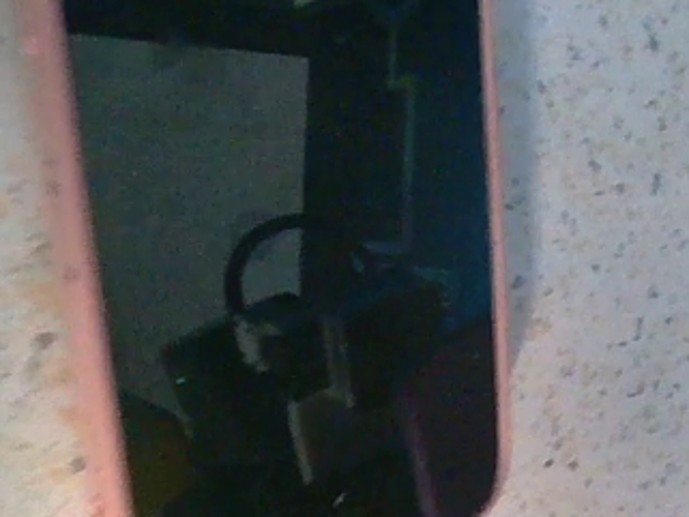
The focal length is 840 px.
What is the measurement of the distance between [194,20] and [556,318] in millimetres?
98

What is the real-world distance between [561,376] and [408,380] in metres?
0.053

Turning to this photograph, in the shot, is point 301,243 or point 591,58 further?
point 591,58

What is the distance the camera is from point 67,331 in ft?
0.372

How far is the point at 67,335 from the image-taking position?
11.3 centimetres

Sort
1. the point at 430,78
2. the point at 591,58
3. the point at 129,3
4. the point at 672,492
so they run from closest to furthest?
the point at 129,3 < the point at 430,78 < the point at 591,58 < the point at 672,492

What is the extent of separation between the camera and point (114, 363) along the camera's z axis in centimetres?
10.6

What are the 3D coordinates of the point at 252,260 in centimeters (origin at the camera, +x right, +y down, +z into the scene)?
(-1.2, 0.1, 11.8)

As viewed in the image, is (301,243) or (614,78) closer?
(301,243)

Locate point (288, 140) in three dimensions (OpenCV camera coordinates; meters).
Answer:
(-0.007, -0.016, 0.121)

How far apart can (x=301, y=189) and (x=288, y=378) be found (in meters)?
0.027

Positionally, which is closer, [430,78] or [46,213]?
[46,213]

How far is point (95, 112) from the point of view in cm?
10.5

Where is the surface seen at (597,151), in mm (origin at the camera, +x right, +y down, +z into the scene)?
(55, -23, 180)

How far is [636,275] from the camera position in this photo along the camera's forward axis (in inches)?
7.48

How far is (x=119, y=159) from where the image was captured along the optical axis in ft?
0.350

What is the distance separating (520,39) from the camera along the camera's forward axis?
0.165m

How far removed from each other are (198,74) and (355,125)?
26 millimetres

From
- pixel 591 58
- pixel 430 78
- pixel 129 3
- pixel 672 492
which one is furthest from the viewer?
pixel 672 492

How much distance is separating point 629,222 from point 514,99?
0.151 ft

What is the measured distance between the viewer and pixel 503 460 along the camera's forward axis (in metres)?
0.149

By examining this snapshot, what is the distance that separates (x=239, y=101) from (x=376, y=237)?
0.097ft

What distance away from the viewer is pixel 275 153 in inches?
4.71
